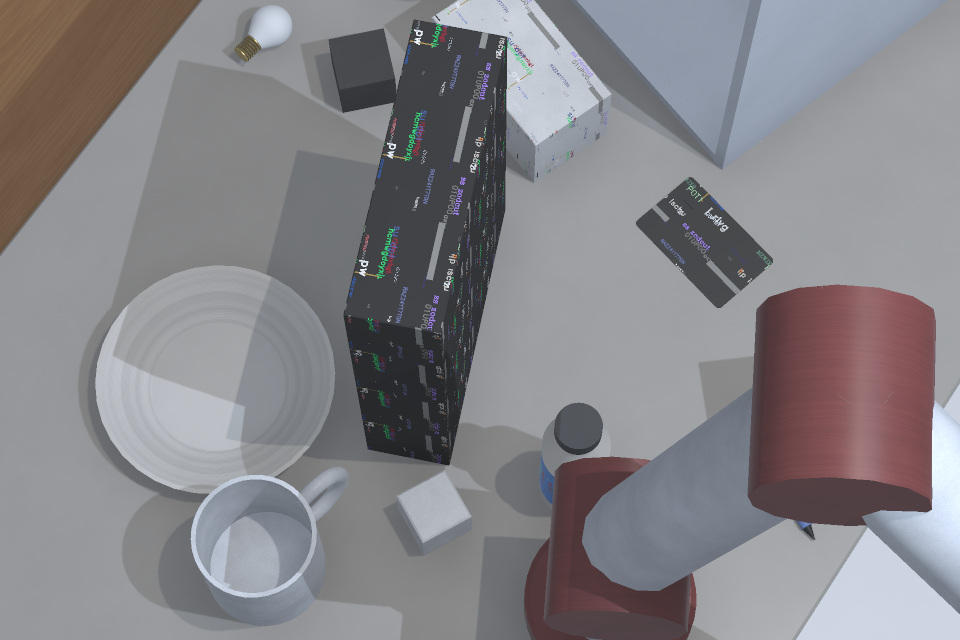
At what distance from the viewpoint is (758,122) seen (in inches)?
64.63

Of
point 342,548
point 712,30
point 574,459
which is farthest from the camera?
point 712,30

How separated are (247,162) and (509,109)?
0.20m

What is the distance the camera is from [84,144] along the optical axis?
2121 mm

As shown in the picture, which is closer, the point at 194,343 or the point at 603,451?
the point at 603,451

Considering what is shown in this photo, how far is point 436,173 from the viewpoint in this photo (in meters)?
1.38

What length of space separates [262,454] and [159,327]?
0.12 meters

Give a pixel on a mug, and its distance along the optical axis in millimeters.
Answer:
[264,545], 1586 millimeters

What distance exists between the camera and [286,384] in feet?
5.32

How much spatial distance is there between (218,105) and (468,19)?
0.19m

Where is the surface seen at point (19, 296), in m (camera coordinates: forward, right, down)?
(1.649, -0.319, -0.016)

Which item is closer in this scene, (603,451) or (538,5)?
(603,451)

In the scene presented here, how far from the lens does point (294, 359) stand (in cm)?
162.4

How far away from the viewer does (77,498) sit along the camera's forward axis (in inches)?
63.07

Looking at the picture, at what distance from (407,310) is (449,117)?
0.399 feet

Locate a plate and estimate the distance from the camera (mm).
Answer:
(214, 378), 1625 mm

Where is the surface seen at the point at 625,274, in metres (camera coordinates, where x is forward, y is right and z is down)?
(1.652, 0.101, -0.032)

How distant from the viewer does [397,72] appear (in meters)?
1.70

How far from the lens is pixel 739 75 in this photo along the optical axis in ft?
5.04
